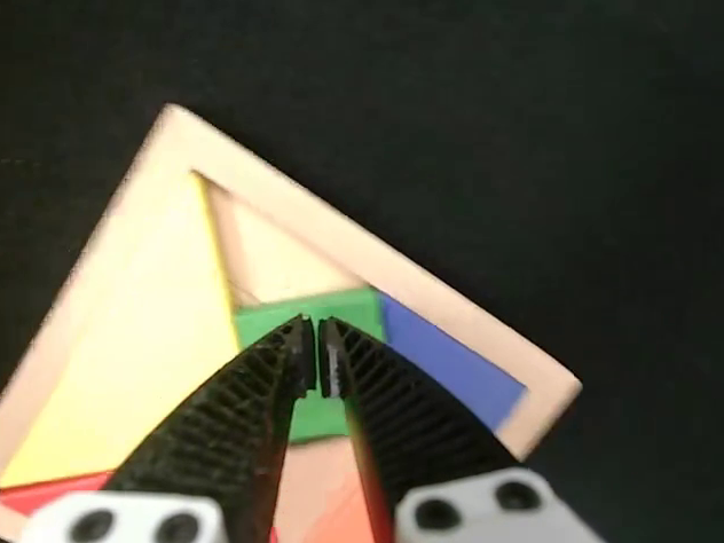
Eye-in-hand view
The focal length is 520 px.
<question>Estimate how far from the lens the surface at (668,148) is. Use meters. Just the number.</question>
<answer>0.14</answer>
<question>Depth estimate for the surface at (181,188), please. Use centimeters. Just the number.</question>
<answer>12</answer>
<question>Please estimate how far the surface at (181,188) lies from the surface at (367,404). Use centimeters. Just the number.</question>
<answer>6</answer>
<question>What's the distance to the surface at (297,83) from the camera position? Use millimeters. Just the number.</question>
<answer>124</answer>
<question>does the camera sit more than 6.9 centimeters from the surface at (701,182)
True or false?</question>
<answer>true</answer>
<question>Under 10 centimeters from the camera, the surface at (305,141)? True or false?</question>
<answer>false</answer>
